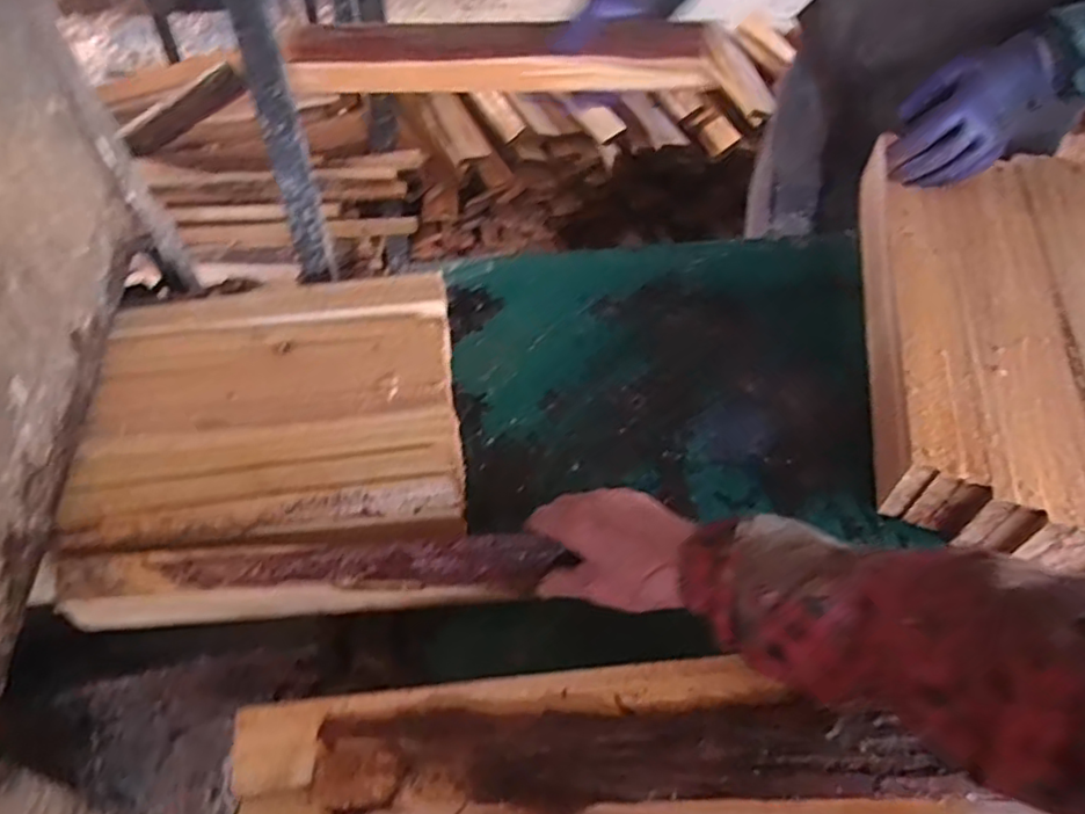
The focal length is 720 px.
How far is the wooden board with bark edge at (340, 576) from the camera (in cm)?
49.6
